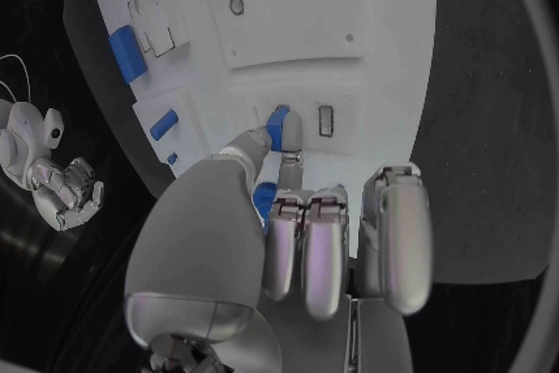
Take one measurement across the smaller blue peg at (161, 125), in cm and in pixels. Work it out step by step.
Physical size ≈ 3.8 cm
Opposite edges: (151, 136), (176, 113)
Size in pixels = √((176 - 151)² + (136 - 113)²) = 34 px
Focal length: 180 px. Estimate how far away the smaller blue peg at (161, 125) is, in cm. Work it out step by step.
Distance = focal length × physical size / size in pixels = 180 × 3.8 / 34 = 20.1 cm
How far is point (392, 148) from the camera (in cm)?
12.0
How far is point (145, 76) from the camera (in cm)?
21.3
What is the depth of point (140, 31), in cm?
15.6
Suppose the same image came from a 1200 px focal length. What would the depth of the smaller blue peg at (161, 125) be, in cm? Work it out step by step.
Distance = focal length × physical size / size in pixels = 1200 × 3.8 / 34 = 134.1 cm
